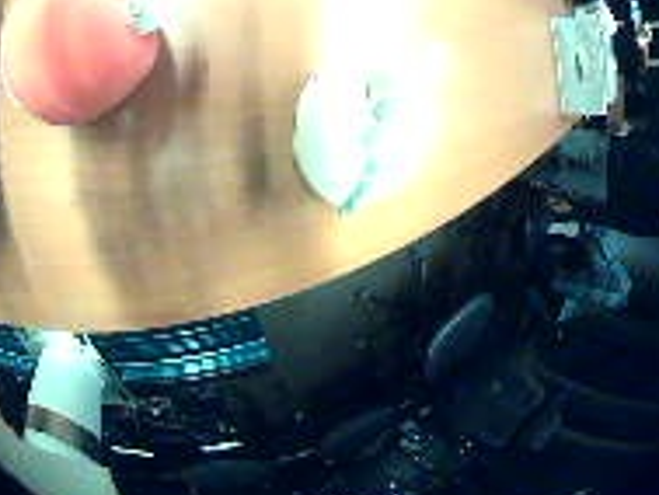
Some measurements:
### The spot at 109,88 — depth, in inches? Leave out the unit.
4.3

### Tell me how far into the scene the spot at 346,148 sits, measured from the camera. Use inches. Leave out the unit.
7.3

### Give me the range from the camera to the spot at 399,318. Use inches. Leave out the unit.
75.0

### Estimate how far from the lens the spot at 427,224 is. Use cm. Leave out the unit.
42.6

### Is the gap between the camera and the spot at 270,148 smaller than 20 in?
Yes.

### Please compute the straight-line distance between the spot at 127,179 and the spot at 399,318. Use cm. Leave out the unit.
191.2

